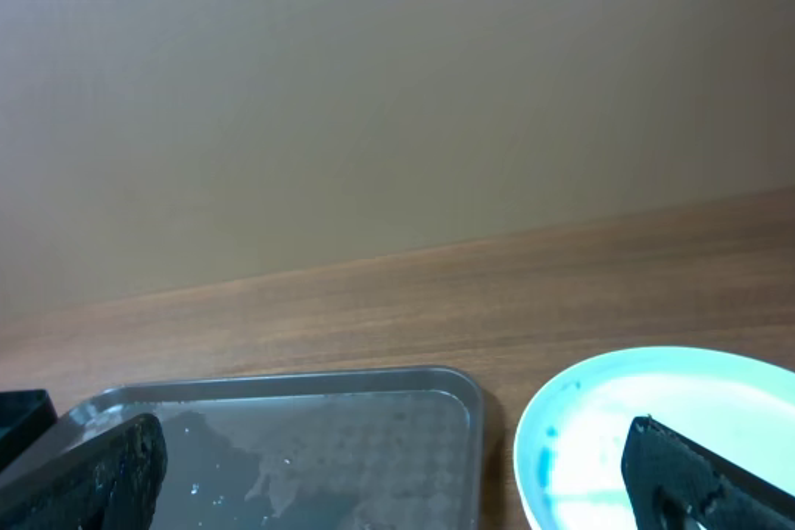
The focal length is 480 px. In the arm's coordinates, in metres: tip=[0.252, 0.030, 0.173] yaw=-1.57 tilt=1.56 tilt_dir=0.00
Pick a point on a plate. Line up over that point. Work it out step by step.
Plate: pixel (754, 411)
Spot straight below the gripper: below the image
Offset right in the image: about 0.176 m
Offset up in the image: about 0.148 m
Image right, in the arm's axes = (cos(yaw), sin(yaw)) = (cos(-1.57), sin(-1.57)) = (0.001, -1.000)
Image up, in the arm's axes = (-sin(yaw), cos(yaw)) = (1.000, 0.001)
Move = offset right * image right + offset up * image up = 0.176 * (0.001, -1.000) + 0.148 * (1.000, 0.001) = (0.148, -0.176) m
Goal = tip + move = (0.252, 0.030) + (0.148, -0.176) = (0.400, -0.146) m
Distance to move = sqrt(0.148^2 + (-0.176)^2) = 0.230 m
Lined up before moving (within 0.02 m)? 0.230 >= 0.02, so no
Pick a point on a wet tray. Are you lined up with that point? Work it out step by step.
Wet tray: pixel (337, 449)
Spot straight below the gripper: below the image
Offset right in the image: about -0.090 m
Offset up in the image: about 0.185 m
Image right, in the arm's axes = (cos(yaw), sin(yaw)) = (cos(-1.57), sin(-1.57)) = (0.001, -1.000)
Image up, in the arm's axes = (-sin(yaw), cos(yaw)) = (1.000, 0.001)
Move = offset right * image right + offset up * image up = -0.090 * (0.001, -1.000) + 0.185 * (1.000, 0.001) = (0.185, 0.090) m
Goal = tip + move = (0.252, 0.030) + (0.185, 0.090) = (0.437, 0.120) m
Distance to move = sqrt(0.185^2 + 0.090^2) = 0.206 m
Lined up (within 0.02 m)? 0.206 >= 0.02, so no
